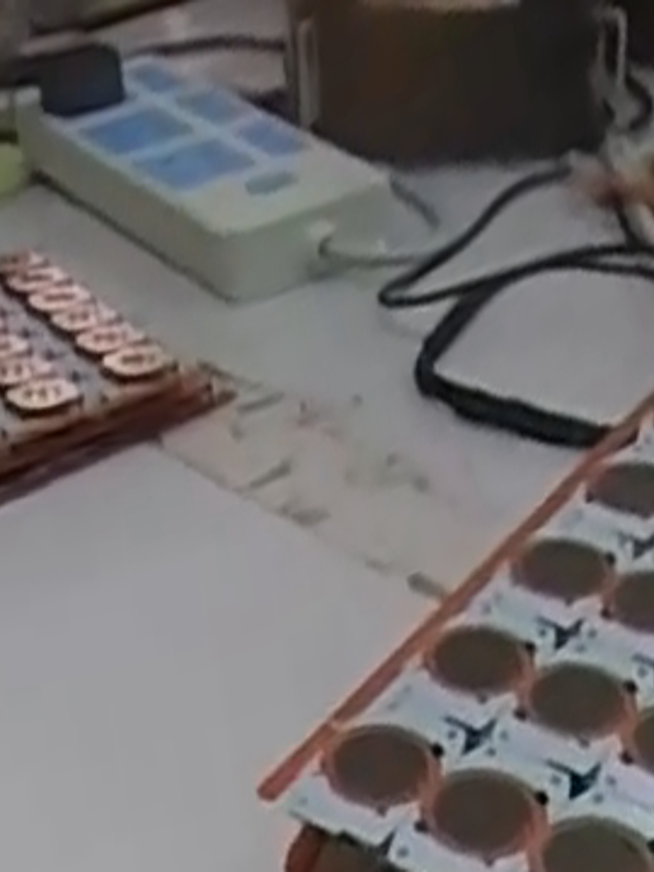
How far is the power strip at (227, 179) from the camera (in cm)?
56.9
